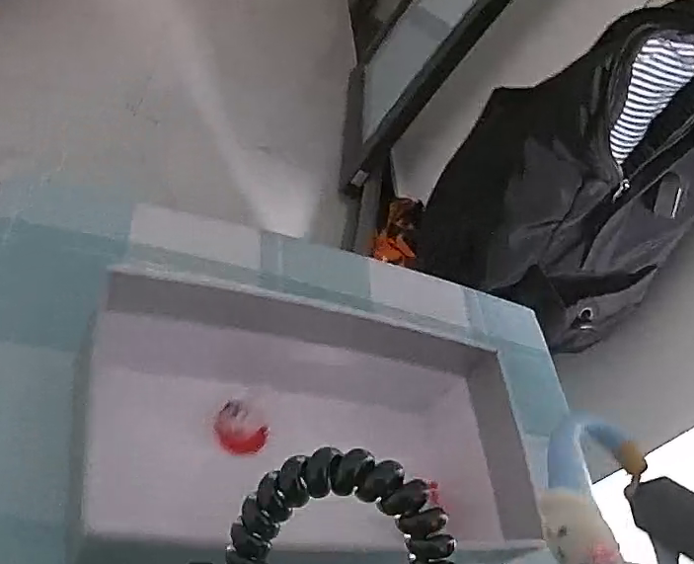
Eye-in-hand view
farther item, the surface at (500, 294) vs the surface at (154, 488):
The surface at (500, 294).
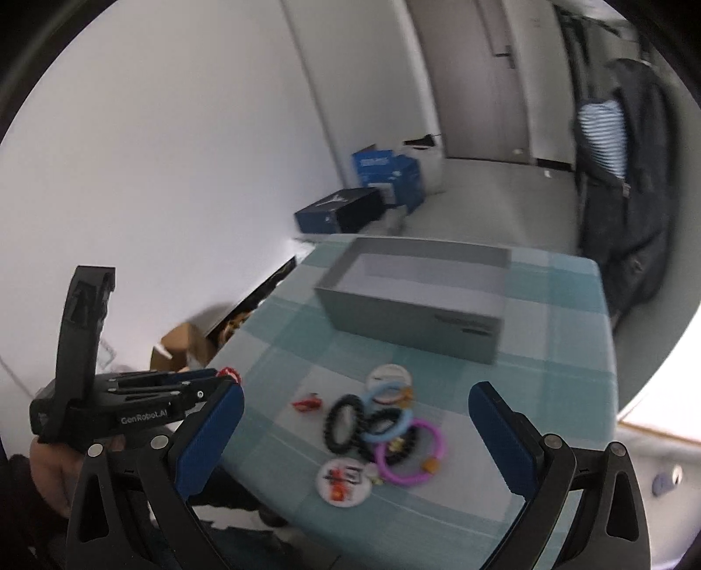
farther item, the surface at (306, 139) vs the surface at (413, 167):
The surface at (413, 167).
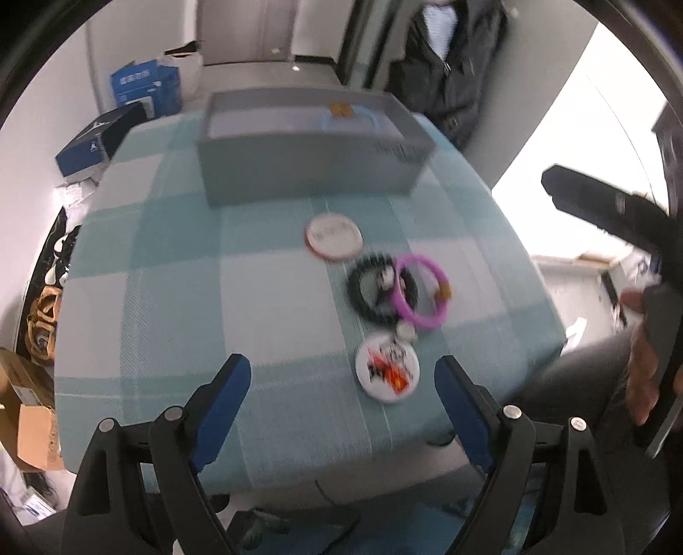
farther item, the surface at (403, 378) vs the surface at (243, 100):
The surface at (243, 100).
